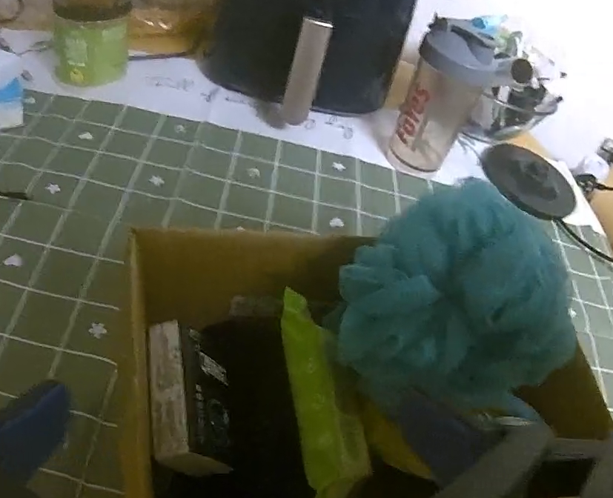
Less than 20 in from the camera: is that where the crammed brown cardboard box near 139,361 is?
Yep.
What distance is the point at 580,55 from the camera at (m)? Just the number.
0.960
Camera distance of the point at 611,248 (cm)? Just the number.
71.3
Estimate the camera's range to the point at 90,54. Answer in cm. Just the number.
59.3
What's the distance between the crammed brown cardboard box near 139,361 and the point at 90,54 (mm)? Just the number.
490
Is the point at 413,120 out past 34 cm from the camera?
Yep.
